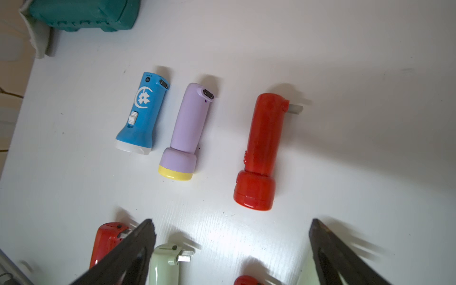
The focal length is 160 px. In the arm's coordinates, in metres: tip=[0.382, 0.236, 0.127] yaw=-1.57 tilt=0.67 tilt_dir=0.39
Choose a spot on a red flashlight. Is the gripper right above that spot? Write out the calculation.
Red flashlight: at (255, 183)
Spot straight below the gripper: (253, 202)
Error right in the picture ≈ 0.002 m
Error up in the picture ≈ 0.018 m
Picture right, in the arm's axes = (cos(yaw), sin(yaw)) = (cos(-1.57), sin(-1.57)) = (0.001, -1.000)
Picture up, in the arm's axes = (-sin(yaw), cos(yaw)) = (1.000, 0.001)
Move = error right × picture right + error up × picture up = 0.002 × (0.001, -1.000) + 0.018 × (1.000, 0.001) = (0.018, -0.002) m
New position = tip + move = (0.382, 0.236) + (0.018, -0.002) = (0.400, 0.234) m
Distance to move = √(0.018² + (-0.002)²) = 0.018 m
Lined up (within 0.02 m)? 0.018 < 0.02, so yes
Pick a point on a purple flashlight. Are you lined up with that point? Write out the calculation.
Purple flashlight: at (178, 162)
Spot straight below the gripper: (253, 202)
Error right in the picture ≈ -0.098 m
Error up in the picture ≈ 0.038 m
Picture right, in the arm's axes = (cos(yaw), sin(yaw)) = (cos(-1.57), sin(-1.57)) = (0.001, -1.000)
Picture up, in the arm's axes = (-sin(yaw), cos(yaw)) = (1.000, 0.001)
Move = error right × picture right + error up × picture up = -0.098 × (0.001, -1.000) + 0.038 × (1.000, 0.001) = (0.038, 0.098) m
New position = tip + move = (0.382, 0.236) + (0.038, 0.098) = (0.420, 0.334) m
Distance to move = √(0.038² + 0.098²) = 0.105 m
Lined up (within 0.02 m)? 0.105 ≥ 0.02, so no
